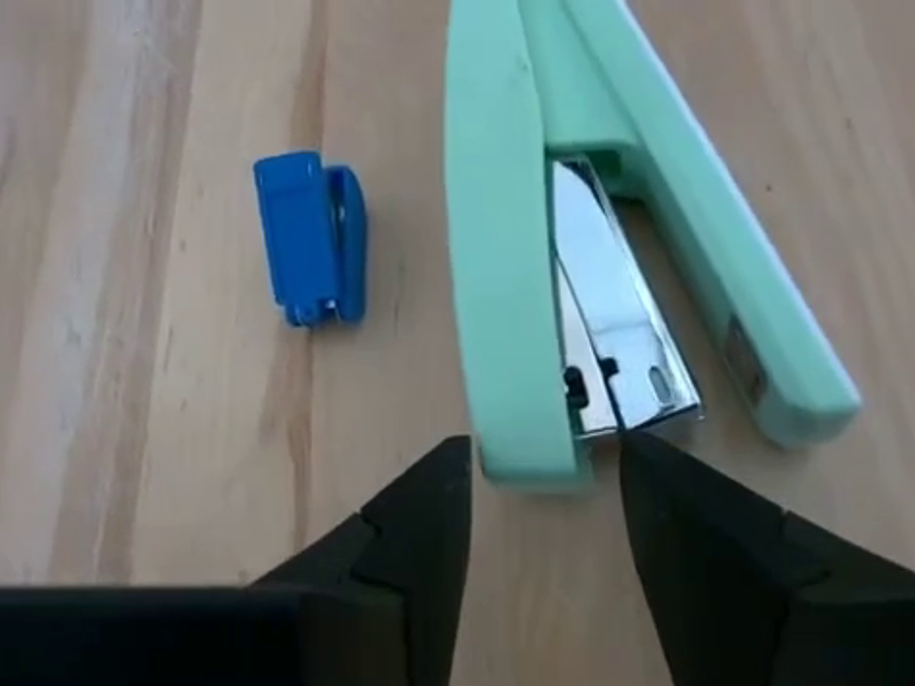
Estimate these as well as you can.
To bring the blue stapler remover to the mint-green stapler, should the robot move it toward the left or the right side of the image?
right
Does the blue stapler remover have a width larger than 1 centimetre? Yes or no?
yes
